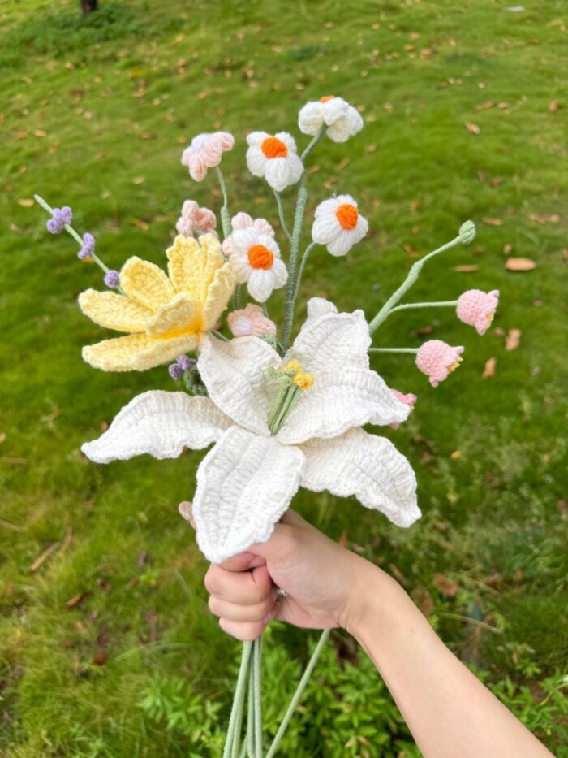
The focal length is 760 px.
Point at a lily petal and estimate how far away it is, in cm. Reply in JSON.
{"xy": [159, 427], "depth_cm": 41.6}
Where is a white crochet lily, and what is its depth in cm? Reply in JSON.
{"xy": [284, 455], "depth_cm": 42.1}
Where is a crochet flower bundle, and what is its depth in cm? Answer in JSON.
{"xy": [255, 355], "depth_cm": 43.6}
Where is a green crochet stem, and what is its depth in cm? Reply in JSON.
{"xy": [296, 244], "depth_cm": 46.7}
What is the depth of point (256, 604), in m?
0.521
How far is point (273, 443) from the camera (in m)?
0.432
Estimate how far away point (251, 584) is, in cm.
51.6
